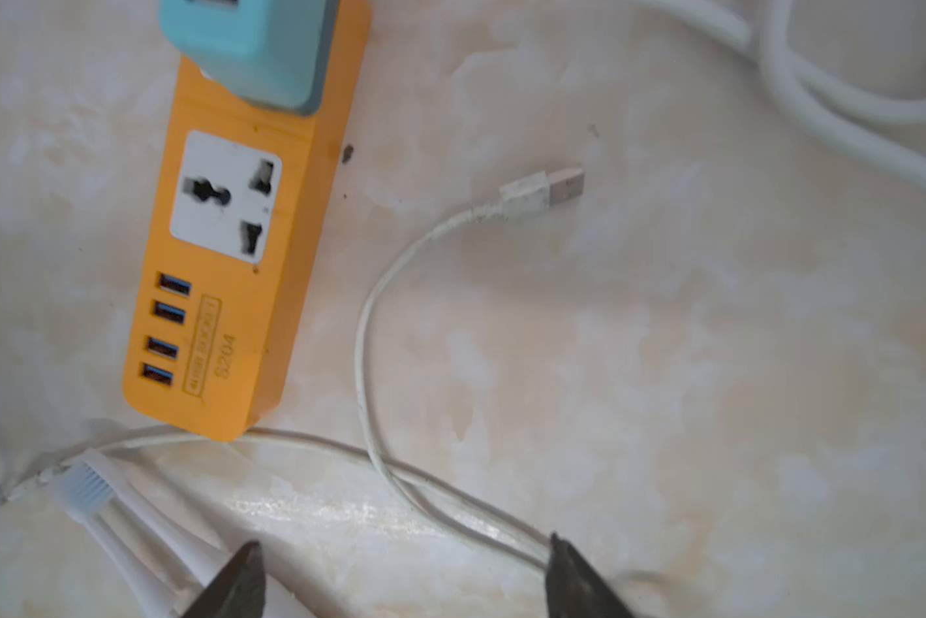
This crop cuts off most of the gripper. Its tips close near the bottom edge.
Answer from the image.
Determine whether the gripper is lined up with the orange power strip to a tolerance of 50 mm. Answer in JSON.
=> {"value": false}
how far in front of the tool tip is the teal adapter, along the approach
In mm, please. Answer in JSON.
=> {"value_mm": 53}
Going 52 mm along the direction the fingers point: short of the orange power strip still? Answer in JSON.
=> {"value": true}
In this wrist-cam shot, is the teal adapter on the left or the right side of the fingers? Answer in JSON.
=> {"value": "left"}
